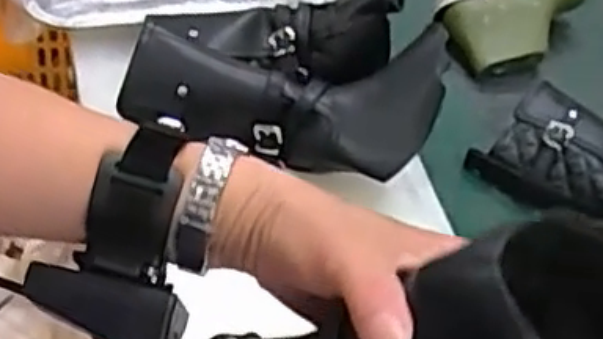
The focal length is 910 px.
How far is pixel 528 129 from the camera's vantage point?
0.756 m

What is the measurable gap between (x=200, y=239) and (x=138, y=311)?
4.3cm

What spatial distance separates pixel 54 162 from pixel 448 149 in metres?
0.456

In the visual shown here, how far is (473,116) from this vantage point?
79.6cm

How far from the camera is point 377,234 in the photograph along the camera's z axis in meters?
0.351

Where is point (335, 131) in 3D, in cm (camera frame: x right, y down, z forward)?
(2.2, -2.6, 62.6)

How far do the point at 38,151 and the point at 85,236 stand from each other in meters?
0.044

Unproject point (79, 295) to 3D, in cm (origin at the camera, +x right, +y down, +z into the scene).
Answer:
(-9.8, 5.6, 39.1)

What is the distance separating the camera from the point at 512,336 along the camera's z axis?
28.5 centimetres

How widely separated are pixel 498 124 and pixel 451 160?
1.98 inches

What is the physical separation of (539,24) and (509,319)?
2.044ft

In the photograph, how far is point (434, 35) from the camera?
61.4 centimetres

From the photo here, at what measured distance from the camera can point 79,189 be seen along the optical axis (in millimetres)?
389

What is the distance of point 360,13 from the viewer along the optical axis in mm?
664

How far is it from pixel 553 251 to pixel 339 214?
0.280 feet

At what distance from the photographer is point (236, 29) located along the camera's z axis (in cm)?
69.3

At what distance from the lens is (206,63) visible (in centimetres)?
62.0

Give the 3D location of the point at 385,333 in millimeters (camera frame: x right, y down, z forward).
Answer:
(27, 54, 302)
